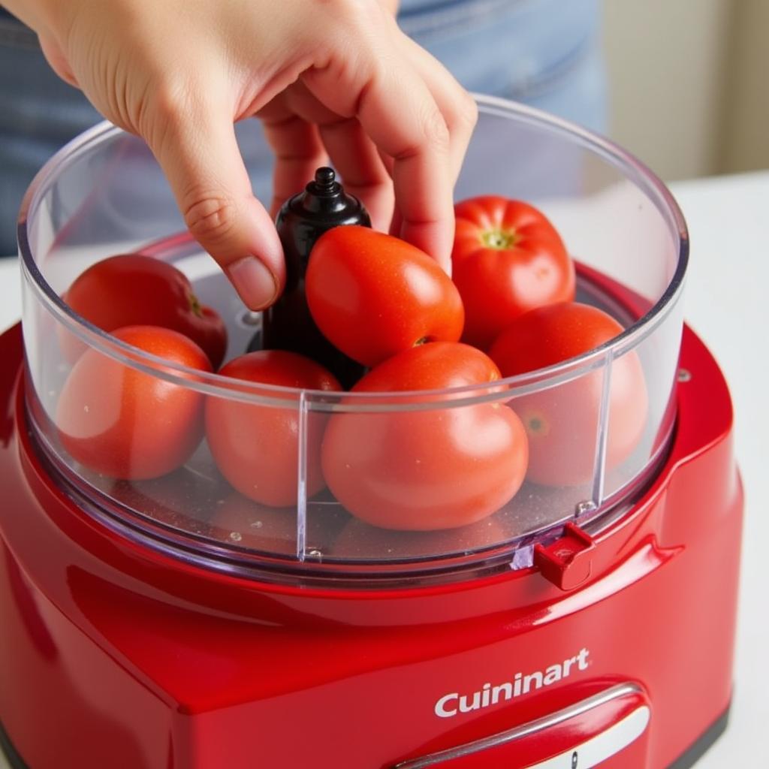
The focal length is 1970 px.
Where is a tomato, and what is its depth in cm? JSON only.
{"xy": [426, 445], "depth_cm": 59.2}
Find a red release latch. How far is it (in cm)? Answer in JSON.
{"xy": [567, 558], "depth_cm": 60.5}
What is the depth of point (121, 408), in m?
0.61
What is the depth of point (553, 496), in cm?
63.4
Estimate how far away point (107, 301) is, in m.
0.68
